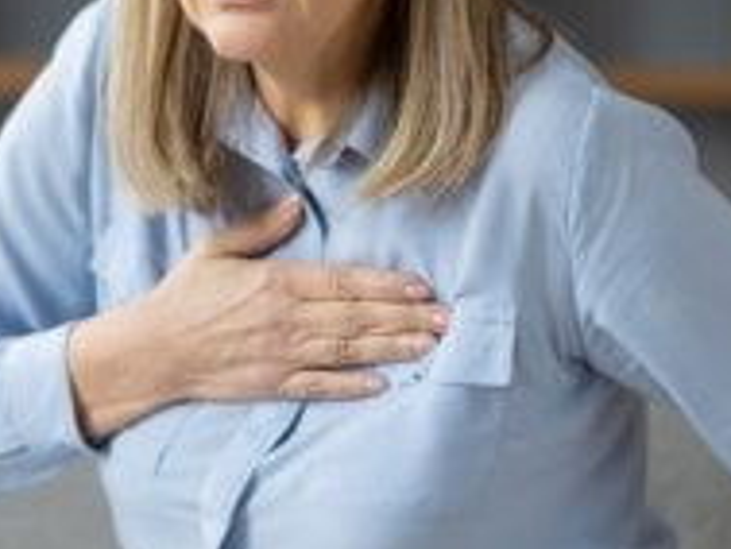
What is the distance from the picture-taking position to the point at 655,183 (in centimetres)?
232

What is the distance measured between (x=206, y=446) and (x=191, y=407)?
3 centimetres

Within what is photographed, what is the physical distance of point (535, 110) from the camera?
7.73 ft

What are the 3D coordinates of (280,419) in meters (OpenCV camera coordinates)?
(-0.05, 0.09, 2.38)

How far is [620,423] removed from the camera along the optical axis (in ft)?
7.89

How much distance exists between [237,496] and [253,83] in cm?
28

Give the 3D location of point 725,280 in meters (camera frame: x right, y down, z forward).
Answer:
(0.22, 0.00, 2.29)

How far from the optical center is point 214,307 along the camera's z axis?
239 centimetres

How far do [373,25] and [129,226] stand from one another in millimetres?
227

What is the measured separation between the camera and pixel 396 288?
2.36 meters

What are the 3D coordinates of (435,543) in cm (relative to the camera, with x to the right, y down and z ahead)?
(4, 17, 234)

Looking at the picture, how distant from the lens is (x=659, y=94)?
221 inches

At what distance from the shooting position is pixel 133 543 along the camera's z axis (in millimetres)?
2508

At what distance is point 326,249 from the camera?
7.95ft

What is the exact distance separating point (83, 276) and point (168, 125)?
184 mm

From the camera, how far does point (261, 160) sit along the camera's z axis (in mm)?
2453
